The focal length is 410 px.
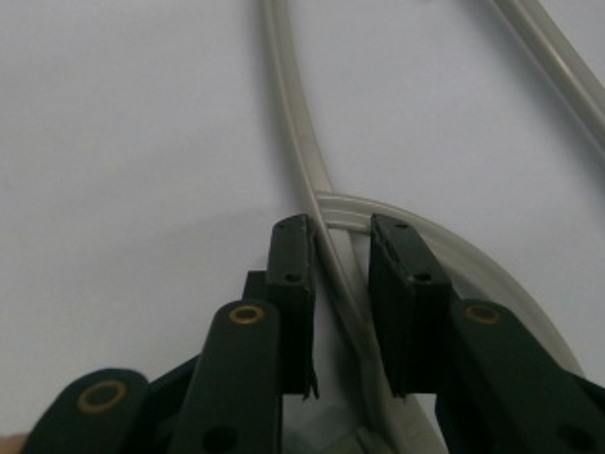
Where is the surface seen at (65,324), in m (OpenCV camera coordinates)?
(-0.060, 0.025, 0.102)

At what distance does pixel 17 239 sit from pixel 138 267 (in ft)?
0.108

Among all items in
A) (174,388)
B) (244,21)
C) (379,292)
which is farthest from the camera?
(244,21)

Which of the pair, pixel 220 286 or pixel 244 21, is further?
pixel 244 21

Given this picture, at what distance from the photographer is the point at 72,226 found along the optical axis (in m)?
0.109

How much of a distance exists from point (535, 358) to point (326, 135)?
81 mm

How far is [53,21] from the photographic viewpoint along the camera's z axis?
0.407ft

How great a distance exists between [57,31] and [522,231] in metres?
0.151

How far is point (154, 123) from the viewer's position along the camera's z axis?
4.66 inches

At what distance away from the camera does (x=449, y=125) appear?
127mm

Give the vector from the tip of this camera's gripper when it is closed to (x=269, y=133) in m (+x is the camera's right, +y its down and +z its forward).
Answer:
(-0.019, -0.034, 0.008)

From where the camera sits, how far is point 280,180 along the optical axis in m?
0.117

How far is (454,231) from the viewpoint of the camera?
0.379 ft

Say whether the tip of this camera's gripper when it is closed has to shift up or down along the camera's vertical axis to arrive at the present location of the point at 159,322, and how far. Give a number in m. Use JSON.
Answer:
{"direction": "down", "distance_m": 0.018}

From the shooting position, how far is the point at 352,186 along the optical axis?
0.118 m

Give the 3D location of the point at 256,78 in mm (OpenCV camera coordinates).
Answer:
(-14, -46, 125)

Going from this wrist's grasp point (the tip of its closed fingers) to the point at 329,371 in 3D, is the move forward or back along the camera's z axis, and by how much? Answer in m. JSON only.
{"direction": "back", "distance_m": 0.018}

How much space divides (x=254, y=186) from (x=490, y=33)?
9.6 centimetres

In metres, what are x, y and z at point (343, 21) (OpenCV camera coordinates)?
(0.013, -0.067, 0.133)

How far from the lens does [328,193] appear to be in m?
0.094

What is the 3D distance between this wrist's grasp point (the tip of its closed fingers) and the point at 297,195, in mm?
20

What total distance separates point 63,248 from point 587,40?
178 millimetres

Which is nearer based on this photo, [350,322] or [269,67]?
[350,322]

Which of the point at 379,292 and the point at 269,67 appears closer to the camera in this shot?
the point at 379,292

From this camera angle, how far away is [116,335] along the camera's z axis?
0.337 ft

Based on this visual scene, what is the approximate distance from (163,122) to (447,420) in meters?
0.104

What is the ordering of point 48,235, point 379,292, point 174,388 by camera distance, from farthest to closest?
1. point 48,235
2. point 379,292
3. point 174,388
